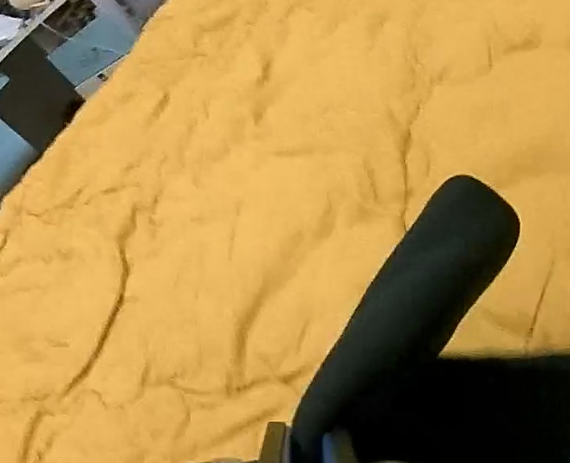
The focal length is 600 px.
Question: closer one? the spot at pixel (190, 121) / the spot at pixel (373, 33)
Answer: spot at pixel (373, 33)

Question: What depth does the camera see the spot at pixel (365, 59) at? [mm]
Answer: 676

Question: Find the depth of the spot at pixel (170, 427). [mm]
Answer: 433

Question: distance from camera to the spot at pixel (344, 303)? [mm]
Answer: 424

